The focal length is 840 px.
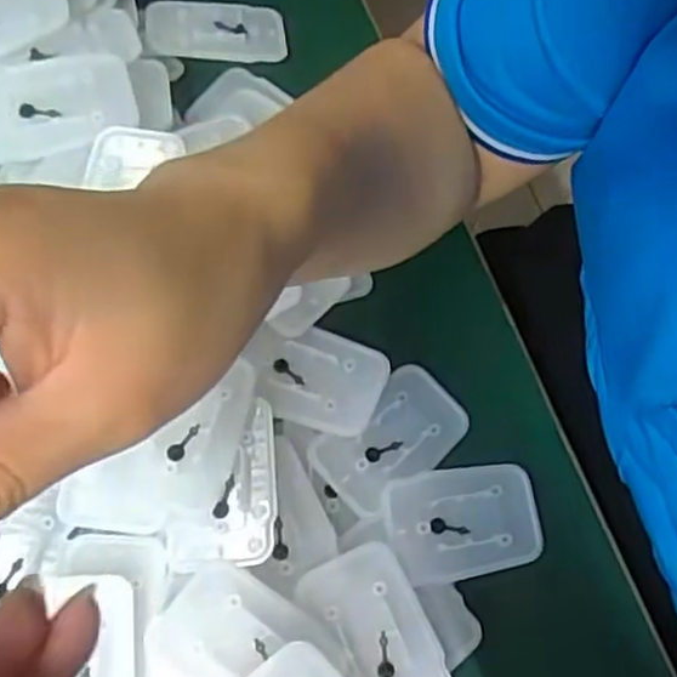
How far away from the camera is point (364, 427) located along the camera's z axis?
0.373m

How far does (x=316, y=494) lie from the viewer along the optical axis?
14.43 inches

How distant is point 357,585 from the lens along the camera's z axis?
0.348m

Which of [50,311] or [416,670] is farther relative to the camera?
[416,670]

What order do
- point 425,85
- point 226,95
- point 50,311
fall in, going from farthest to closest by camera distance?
1. point 226,95
2. point 425,85
3. point 50,311

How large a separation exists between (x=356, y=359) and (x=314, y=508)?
67 millimetres

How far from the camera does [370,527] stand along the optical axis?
0.360 m

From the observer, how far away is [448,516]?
36.2cm

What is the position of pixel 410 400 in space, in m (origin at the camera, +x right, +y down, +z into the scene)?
(0.034, 0.028, 0.385)

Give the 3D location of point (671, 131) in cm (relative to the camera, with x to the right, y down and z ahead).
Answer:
(10.7, -6.6, 25.7)

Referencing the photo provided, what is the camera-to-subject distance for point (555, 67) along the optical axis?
11.59 inches

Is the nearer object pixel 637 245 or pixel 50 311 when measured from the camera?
pixel 50 311

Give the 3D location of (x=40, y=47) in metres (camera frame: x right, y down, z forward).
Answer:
(-0.138, -0.137, 0.410)

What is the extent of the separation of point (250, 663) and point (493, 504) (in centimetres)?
11.7

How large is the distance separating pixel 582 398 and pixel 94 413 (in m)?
0.290

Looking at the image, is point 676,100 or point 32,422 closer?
point 32,422

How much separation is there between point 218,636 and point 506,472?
0.137m

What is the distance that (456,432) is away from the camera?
380 mm

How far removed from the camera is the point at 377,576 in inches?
13.64

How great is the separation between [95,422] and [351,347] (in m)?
0.221

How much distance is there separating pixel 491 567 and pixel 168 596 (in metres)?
0.131

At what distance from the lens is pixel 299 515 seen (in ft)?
1.197

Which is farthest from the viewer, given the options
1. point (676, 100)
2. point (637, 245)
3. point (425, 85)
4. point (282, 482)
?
point (282, 482)
